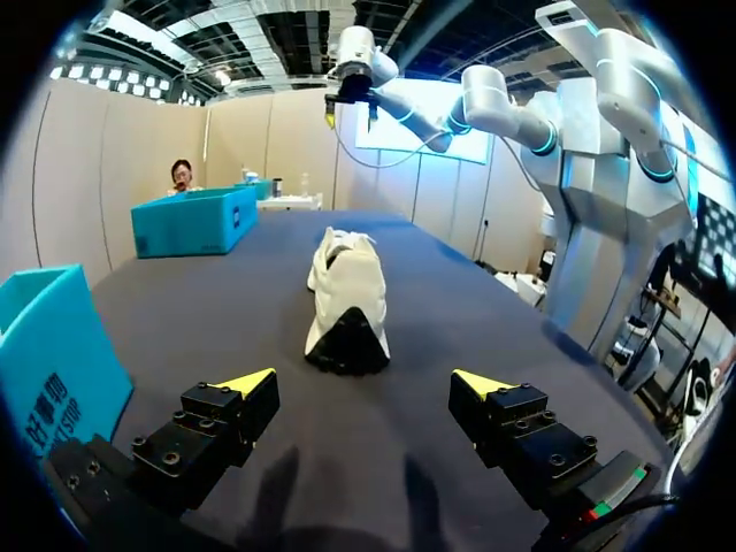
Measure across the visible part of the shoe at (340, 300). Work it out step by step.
Actual span ~ 7.1 cm
Endpoints: (314, 299), (385, 303)
Apparent span = sqrt((385 - 314)**2 + (303 - 299)**2) = 71 px
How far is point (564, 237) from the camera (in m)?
0.603
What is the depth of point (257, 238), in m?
0.647
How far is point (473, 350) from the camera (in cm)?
28.7
